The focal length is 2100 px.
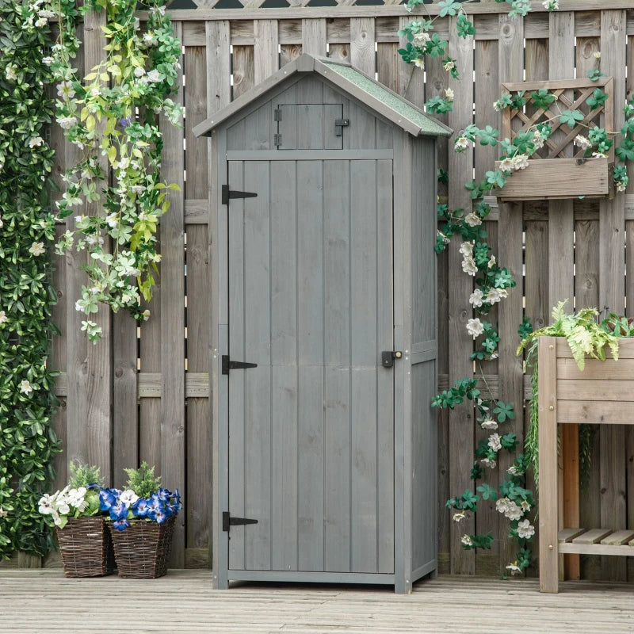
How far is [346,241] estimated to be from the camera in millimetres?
8508

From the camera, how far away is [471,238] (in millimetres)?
9172

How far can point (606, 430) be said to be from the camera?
29.8 ft

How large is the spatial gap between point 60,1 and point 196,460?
7.13ft

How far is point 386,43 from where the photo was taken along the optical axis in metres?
9.34

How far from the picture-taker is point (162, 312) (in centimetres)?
962

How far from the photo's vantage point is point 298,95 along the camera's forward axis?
28.1 ft

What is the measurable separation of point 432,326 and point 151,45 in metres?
1.79

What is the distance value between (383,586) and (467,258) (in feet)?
4.84

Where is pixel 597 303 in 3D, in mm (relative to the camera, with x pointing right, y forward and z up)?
(1218, 9133, 60)

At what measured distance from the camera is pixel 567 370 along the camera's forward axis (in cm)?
833

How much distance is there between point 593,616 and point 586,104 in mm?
2358

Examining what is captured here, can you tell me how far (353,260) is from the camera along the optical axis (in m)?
8.51

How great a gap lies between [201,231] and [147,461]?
1.10m

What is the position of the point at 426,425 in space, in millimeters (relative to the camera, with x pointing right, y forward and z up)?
(464, 8883, -457)

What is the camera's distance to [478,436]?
9.36 meters

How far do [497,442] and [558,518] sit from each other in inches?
25.7

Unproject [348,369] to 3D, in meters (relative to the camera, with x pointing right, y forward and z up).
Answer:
(0.13, 8.55, -0.21)
